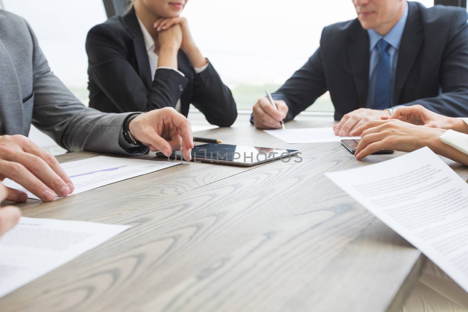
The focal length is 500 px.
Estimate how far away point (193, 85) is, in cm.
147.5
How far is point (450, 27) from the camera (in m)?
1.32
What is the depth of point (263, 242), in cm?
55.0
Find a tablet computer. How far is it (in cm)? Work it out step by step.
Position in the image: (235, 154)
Endpoints: (156, 153), (299, 158)
Size in pixels = sqrt((299 - 156)**2 + (158 - 153)**2) = 143 px
Actual size ~ 25.2 cm
Distance from the camera = focal length * actual size / size in pixels = 500 * 25.2 / 143 = 88.1 cm
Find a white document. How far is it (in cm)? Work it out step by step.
Position in the image: (101, 172)
Endpoints: (5, 185), (180, 163)
Size in pixels = sqrt((180 - 5)**2 + (185 - 163)**2) = 176 px
Actual size ~ 28.8 cm
Distance from the camera = focal length * actual size / size in pixels = 500 * 28.8 / 176 = 81.8 cm
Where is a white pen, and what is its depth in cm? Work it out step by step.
Position in the image: (274, 105)
Endpoints: (266, 89), (285, 129)
Size in pixels = sqrt((285 - 266)**2 + (129 - 89)**2) = 44 px
Actual size ~ 11.7 cm
Distance from the camera = focal length * actual size / size in pixels = 500 * 11.7 / 44 = 133.0 cm
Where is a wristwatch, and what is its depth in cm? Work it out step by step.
Position in the image: (127, 130)
Endpoints: (128, 115), (132, 144)
Size in pixels = sqrt((132 - 128)**2 + (144 - 115)**2) = 29 px
Actual size ~ 5.4 cm
Distance from the camera = focal length * actual size / size in pixels = 500 * 5.4 / 29 = 93.1 cm
